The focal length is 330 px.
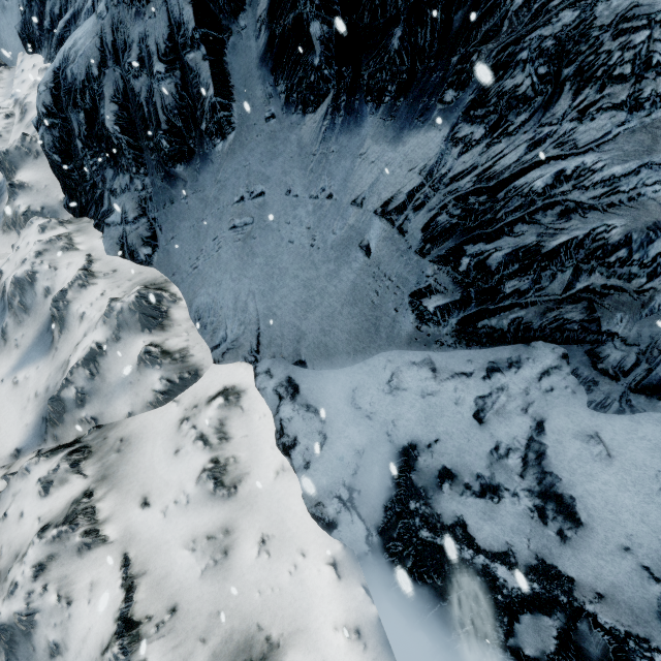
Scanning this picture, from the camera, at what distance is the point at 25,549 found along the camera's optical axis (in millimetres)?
3381

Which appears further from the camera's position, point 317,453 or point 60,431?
point 60,431

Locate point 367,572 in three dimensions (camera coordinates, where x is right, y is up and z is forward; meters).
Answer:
(0.37, -2.44, 3.33)

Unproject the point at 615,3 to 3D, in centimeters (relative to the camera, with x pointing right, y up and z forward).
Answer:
(219, 251, 254)

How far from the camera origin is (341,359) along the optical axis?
4.07 meters

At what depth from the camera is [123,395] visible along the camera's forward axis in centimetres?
456

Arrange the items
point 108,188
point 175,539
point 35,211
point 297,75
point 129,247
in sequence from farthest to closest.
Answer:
point 35,211, point 108,188, point 129,247, point 297,75, point 175,539

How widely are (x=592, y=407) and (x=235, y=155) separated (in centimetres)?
552

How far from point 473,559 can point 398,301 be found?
248 cm

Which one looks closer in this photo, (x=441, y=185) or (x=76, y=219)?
(x=441, y=185)

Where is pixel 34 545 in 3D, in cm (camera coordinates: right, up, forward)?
(-297, -216, 331)

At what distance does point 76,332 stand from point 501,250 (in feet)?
19.2

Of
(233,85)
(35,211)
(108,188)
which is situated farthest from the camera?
(35,211)

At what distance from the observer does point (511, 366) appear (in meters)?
3.28

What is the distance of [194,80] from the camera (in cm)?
529

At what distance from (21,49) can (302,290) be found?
17562mm

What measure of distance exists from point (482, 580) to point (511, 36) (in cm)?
475

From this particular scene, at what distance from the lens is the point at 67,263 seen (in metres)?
5.65

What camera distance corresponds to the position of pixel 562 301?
3.01 m

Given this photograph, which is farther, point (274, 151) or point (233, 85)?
point (233, 85)

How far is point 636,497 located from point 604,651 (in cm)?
110

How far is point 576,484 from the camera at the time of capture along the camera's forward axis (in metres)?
2.77

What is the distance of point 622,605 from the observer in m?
2.34
